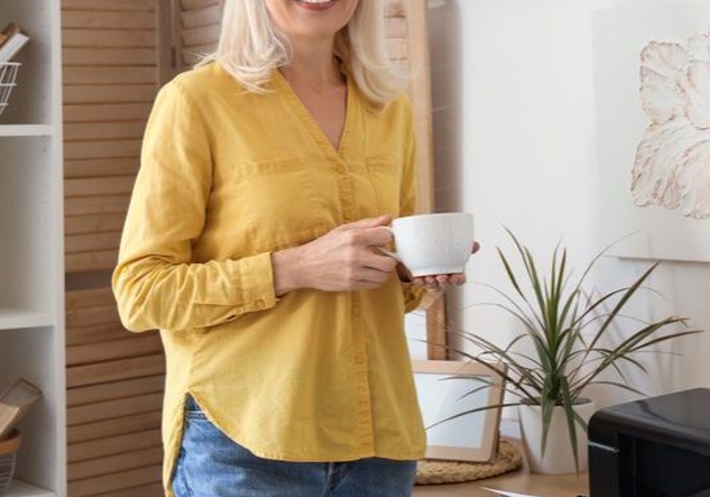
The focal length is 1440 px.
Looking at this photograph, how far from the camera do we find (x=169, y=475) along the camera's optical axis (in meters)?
2.16

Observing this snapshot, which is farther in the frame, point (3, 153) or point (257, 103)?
point (3, 153)

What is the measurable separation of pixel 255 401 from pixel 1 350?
1170 millimetres

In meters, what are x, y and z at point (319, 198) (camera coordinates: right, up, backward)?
(-0.05, 0.07, -2.09)

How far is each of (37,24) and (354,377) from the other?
114 cm

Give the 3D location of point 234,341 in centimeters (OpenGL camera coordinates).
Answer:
(-17, -13, -208)

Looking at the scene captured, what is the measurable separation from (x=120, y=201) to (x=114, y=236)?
3.3 inches

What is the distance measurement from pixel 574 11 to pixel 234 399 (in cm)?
114

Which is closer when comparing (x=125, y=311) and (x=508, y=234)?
(x=125, y=311)

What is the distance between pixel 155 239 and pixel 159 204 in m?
0.05

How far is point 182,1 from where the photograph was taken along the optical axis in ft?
11.3

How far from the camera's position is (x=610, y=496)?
7.48ft

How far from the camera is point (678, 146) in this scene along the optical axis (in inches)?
101

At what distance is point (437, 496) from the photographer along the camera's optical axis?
2.52 metres

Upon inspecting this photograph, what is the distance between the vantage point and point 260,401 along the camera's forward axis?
2048 millimetres

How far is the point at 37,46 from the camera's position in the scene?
9.27 ft

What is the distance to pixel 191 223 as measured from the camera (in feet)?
6.72

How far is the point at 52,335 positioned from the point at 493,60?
1042mm

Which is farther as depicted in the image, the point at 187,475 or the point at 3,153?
the point at 3,153

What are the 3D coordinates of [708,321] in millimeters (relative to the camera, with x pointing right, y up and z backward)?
(634, -131, -2571)

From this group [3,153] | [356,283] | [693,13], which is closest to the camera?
[356,283]

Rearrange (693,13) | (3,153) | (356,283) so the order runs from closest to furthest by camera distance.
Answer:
(356,283), (693,13), (3,153)

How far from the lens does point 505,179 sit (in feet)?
9.65
